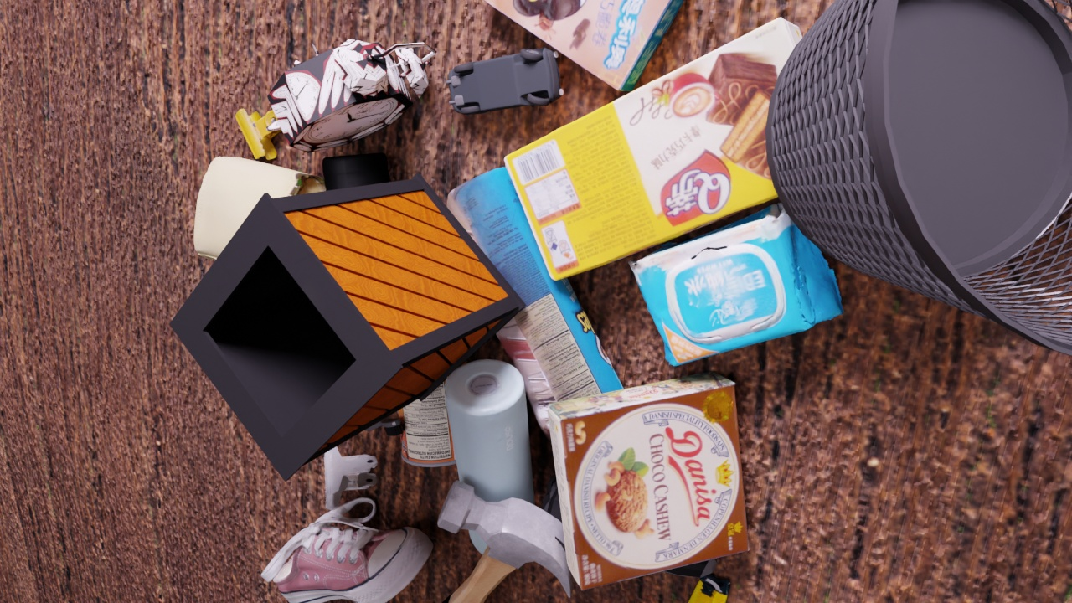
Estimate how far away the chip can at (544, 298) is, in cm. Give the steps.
Opposite edges: (468, 180), (577, 397)
True size across the line of sight ≈ 20.6 cm
Apparent size = √((577 - 468)² + (397 - 180)²) = 243 px
Focal length ≈ 770 px
Distance = focal length × true size / apparent size = 770 × 20.6 / 243 = 65.3 cm
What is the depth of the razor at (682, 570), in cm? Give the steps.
Opposite edges: (545, 496), (712, 575)
True size across the line of sight ≈ 16.1 cm
Apparent size = √((712 - 545)² + (575 - 496)²) = 185 px
Distance = focal length × true size / apparent size = 770 × 16.1 / 185 = 67.0 cm
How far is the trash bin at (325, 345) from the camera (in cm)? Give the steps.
Opposite edges: (217, 388), (451, 212)
True size across the line of sight ≈ 22.0 cm
Apparent size = √((451 - 217)² + (388 - 212)²) = 293 px
Distance = focal length × true size / apparent size = 770 × 22.0 / 293 = 57.8 cm
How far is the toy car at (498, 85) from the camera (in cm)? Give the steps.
Opposite edges: (449, 89), (559, 72)
True size across the line of sight ≈ 9.2 cm
Apparent size = √((559 - 449)² + (89 - 72)²) = 111 px
Distance = focal length × true size / apparent size = 770 × 9.2 / 111 = 63.8 cm
